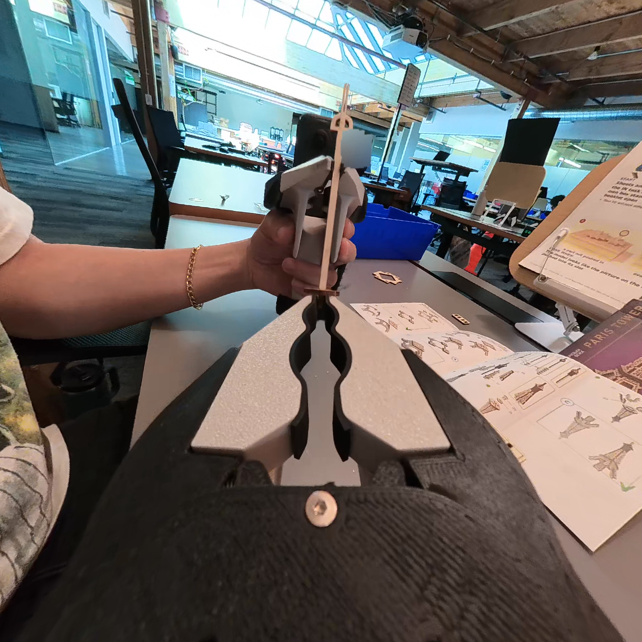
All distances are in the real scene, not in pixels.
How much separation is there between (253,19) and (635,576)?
7.378 metres

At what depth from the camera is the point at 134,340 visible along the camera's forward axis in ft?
1.050

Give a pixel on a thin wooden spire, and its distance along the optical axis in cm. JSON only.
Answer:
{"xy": [330, 222], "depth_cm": 14.1}

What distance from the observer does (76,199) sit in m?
2.888

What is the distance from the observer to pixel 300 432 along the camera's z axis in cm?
7.2

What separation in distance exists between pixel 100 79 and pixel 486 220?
6455mm

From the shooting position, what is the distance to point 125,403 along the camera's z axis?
304 mm

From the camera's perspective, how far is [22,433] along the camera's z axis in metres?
0.166

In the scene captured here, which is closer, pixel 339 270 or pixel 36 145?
pixel 339 270

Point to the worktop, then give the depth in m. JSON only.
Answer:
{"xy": [215, 326], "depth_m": 0.312}

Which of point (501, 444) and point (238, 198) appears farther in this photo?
point (238, 198)

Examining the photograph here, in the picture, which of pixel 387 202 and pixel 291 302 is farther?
pixel 387 202

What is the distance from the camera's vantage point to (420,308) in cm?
47.7

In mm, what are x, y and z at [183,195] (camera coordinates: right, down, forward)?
(-379, -348, 744)

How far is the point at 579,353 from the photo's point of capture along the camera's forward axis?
30.9cm

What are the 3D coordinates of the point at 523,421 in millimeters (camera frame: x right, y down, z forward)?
(194, 97, 258)

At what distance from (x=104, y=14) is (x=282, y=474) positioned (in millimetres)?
7570

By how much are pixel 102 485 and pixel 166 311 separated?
162mm

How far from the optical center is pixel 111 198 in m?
3.182
